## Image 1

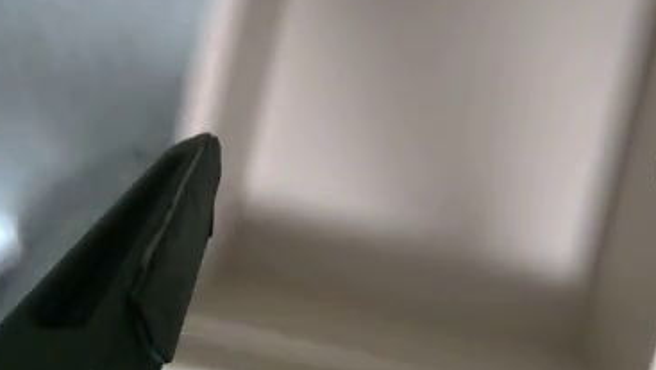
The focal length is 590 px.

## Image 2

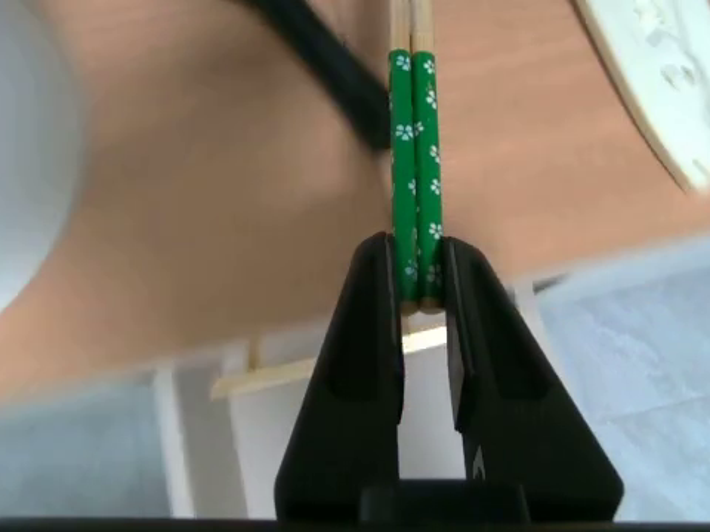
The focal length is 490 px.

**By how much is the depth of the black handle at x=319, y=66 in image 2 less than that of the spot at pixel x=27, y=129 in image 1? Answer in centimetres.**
76.5 cm

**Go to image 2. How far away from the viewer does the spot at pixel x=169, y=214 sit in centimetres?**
20.1 cm

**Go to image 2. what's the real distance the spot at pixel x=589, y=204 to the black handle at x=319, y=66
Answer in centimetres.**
12.2 cm

